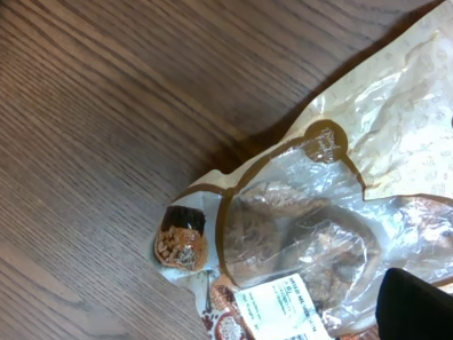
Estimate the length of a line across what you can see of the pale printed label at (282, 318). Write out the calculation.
True span ≈ 3.8 cm
Opposite edges: (253, 333), (313, 304)
Span in pixels = √((313 − 253)² + (333 − 304)²) = 67 px
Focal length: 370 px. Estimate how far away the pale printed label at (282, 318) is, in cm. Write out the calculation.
Distance = focal length × true span / span in pixels = 370 × 3.8 / 67 = 21.0 cm
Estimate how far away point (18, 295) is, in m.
0.276
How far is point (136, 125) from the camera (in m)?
0.230
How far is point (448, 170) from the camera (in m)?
0.173
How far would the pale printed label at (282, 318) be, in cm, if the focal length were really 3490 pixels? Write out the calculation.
Distance = focal length × true span / span in pixels = 3490 × 3.8 / 67 = 197.9 cm
